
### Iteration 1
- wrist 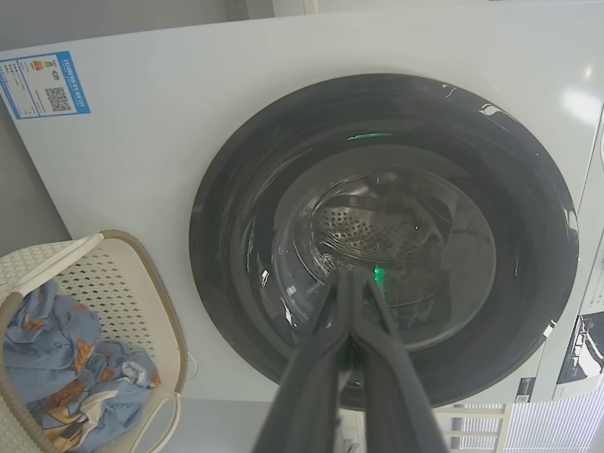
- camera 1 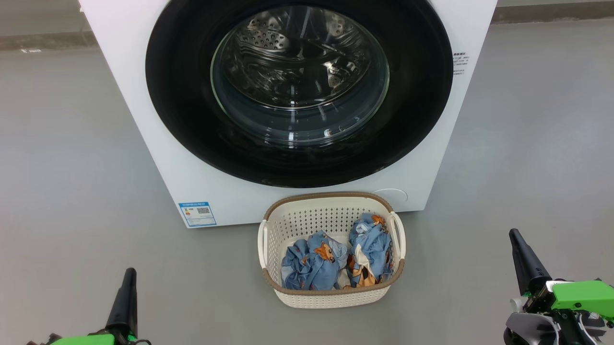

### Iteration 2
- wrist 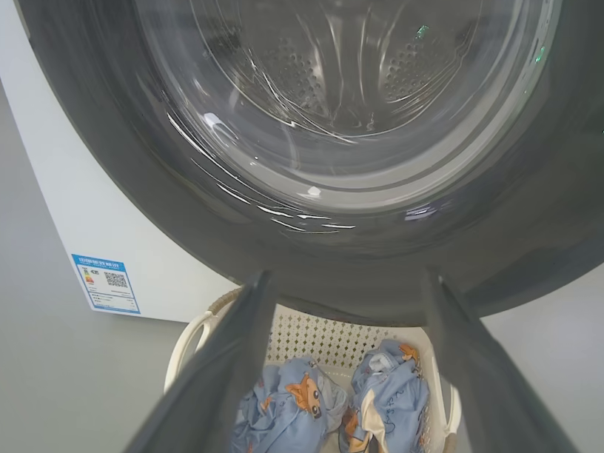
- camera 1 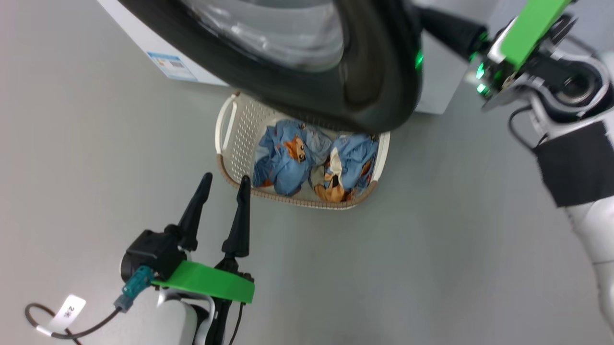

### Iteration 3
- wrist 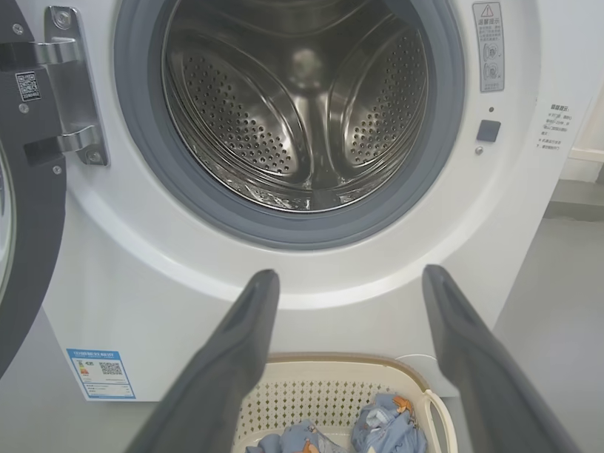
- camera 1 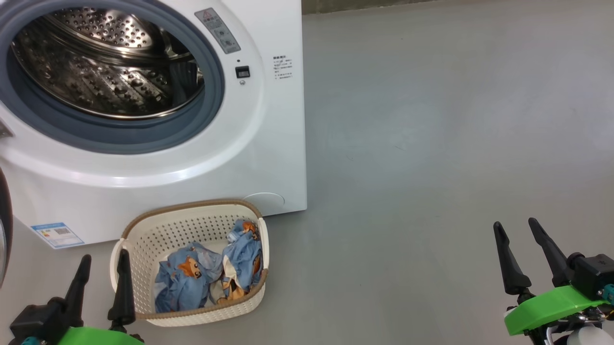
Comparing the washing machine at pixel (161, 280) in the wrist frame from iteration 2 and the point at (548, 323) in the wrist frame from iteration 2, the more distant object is the point at (548, 323) in the wrist frame from iteration 2.
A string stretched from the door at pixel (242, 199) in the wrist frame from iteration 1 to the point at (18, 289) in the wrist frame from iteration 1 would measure 0.222 m.
